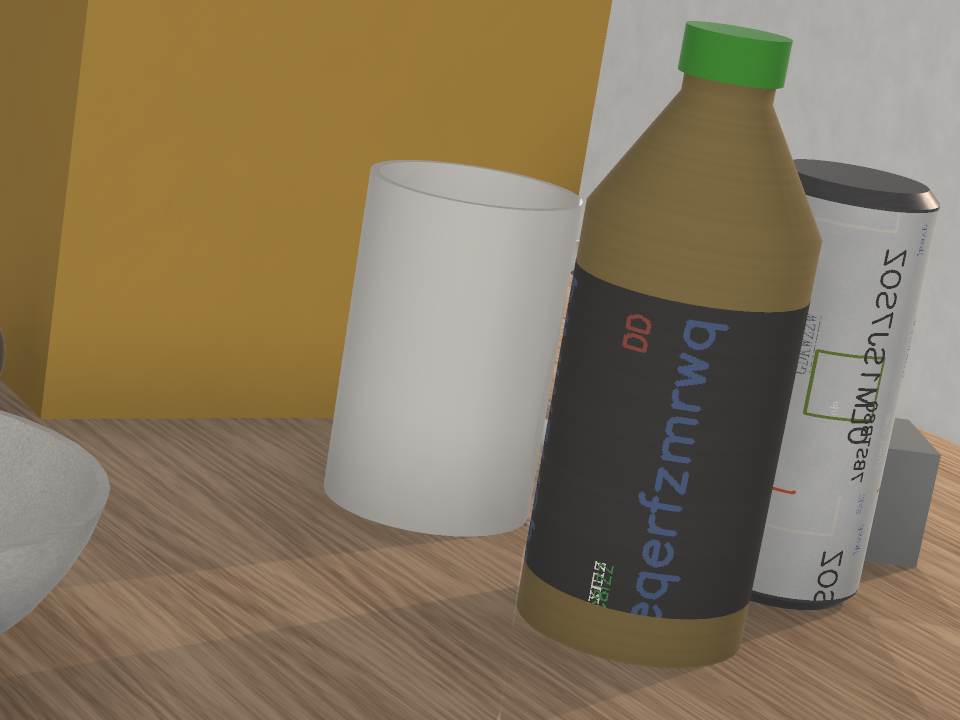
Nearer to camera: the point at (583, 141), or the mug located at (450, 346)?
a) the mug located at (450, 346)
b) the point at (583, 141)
a

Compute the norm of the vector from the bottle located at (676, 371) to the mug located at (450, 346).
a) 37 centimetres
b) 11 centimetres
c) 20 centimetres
b

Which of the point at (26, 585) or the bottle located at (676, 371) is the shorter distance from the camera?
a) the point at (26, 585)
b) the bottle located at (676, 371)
a

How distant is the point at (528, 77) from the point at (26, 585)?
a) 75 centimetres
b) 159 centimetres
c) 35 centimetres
c

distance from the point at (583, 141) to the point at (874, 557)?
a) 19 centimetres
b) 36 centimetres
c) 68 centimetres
a

